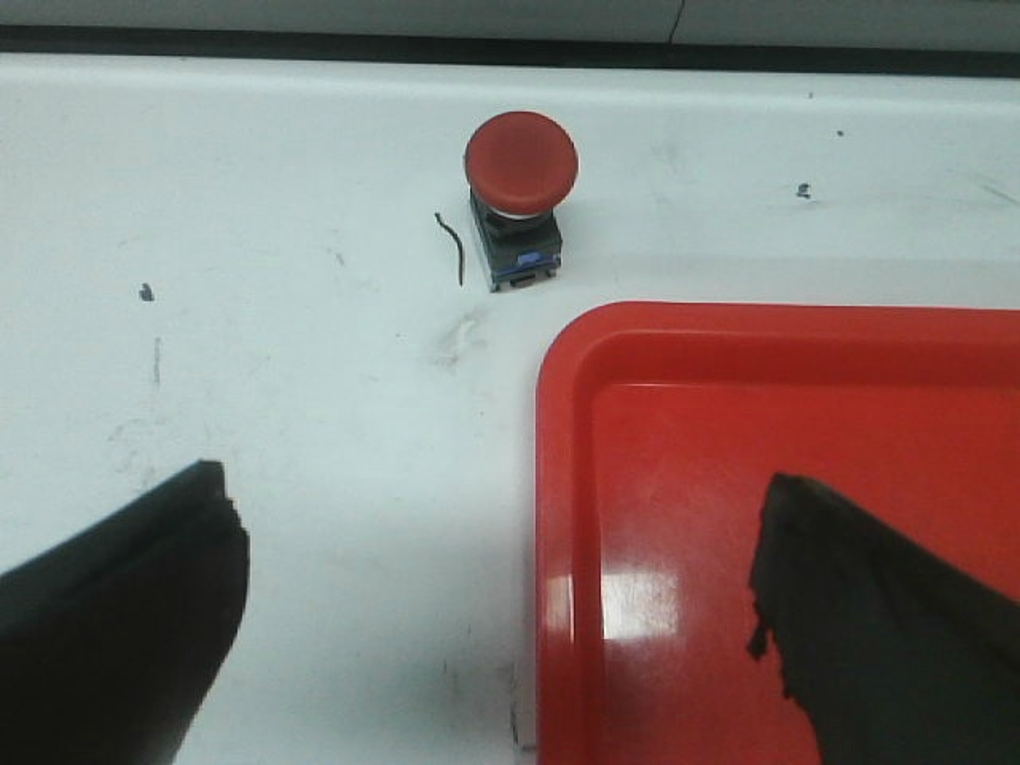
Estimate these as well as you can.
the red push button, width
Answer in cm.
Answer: 3.7 cm.
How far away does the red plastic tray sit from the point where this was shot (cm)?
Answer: 30.6 cm.
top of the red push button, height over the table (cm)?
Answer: 7.5 cm.
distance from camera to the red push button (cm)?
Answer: 26.0 cm.
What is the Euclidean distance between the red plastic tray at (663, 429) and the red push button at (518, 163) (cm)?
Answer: 11.9 cm.
